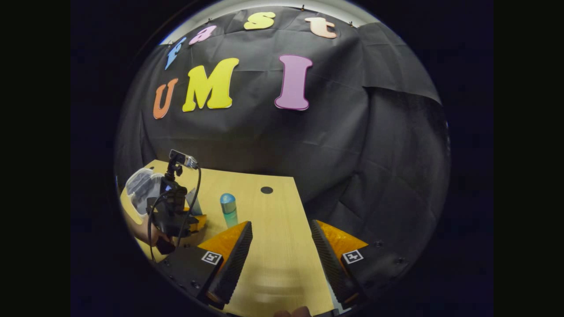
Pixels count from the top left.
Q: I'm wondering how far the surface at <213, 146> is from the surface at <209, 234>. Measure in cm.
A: 53.3 centimetres.
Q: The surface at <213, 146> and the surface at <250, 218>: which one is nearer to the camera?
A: The surface at <250, 218>.
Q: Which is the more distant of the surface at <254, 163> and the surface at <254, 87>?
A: The surface at <254, 163>.
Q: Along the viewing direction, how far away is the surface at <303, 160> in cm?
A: 77.1 centimetres.
